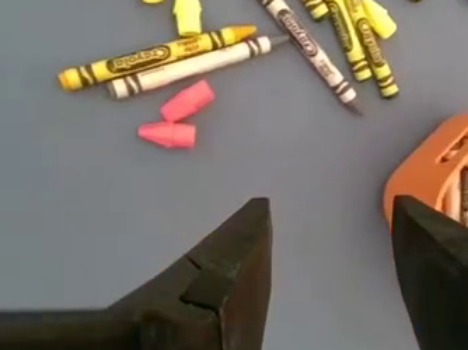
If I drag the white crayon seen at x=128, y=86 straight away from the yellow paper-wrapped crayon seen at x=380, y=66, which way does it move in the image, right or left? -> left
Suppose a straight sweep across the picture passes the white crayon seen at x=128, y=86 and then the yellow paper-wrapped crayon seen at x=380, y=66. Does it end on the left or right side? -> right
